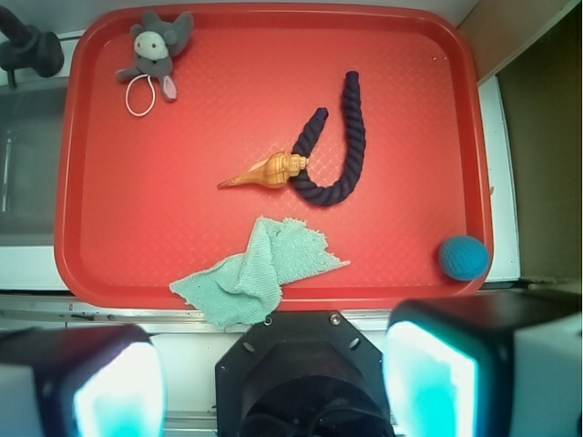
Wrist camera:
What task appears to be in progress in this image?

Picking up objects from a tray.

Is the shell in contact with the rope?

Yes, it appears to be.

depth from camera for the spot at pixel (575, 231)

0.236m

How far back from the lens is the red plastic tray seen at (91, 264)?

0.283m

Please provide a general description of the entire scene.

A red tray holds a grey plush mouse, a dark twisted rope, an orange-tan spiral shell, a pale teal cloth and a blue textured ball. The cloth hangs slightly over the near edge of the tray. Parts of a black gripper with brightly glowing cyan areas are visible along the bottom of the image.

